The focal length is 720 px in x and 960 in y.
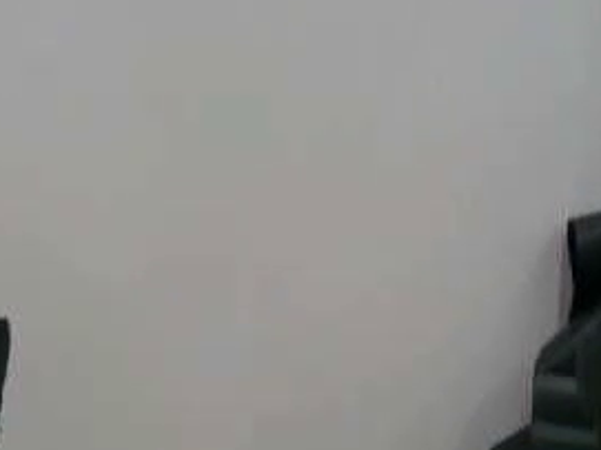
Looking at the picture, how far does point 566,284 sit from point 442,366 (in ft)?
0.273

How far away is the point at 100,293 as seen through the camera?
456mm

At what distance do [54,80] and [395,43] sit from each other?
21.2 cm

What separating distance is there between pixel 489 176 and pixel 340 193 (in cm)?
9.0

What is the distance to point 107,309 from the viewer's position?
456 millimetres

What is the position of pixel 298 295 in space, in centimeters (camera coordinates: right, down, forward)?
(-0.2, 3.5, 45.6)

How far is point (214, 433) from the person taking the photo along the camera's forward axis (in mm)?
457

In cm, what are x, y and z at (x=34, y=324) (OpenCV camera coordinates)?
(-17.4, 4.9, 45.6)

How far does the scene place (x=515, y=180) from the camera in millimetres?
455

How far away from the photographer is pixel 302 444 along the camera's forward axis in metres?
0.457

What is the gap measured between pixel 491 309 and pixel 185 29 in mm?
229

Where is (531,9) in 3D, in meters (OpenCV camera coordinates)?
(0.135, -0.093, 0.452)

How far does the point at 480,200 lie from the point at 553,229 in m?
0.046

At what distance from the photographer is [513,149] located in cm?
45.4

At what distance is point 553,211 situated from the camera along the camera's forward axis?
0.455 m

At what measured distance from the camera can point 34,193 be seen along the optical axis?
17.90 inches

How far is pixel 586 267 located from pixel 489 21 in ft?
0.414

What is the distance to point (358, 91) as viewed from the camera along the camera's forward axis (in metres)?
0.453
